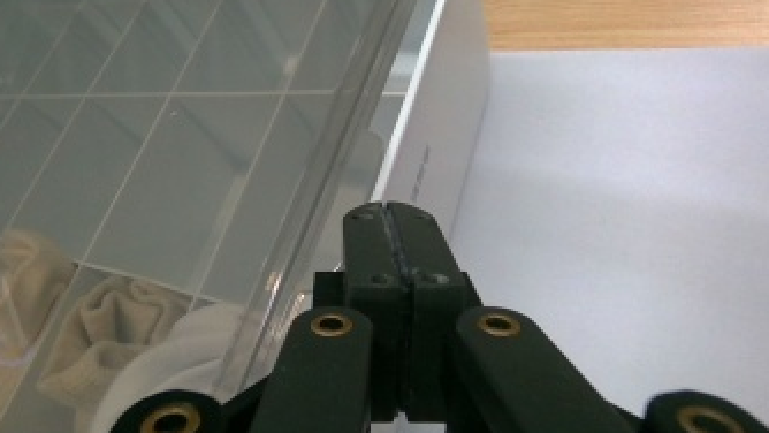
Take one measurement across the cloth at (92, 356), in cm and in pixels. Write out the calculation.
True size ≈ 4.5 cm
Edges: (58, 402), (149, 283)
Apparent size = √((149 - 58)² + (402 - 283)²) = 150 px
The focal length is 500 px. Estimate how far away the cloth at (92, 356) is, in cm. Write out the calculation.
Depth = focal length × true size / apparent size = 500 × 4.5 / 150 = 15.0 cm
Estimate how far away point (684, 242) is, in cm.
16.0
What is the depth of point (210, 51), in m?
0.224
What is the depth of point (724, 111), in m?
0.175
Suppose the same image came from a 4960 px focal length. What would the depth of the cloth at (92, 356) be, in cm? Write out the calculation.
Depth = focal length × true size / apparent size = 4960 × 4.5 / 150 = 148.8 cm
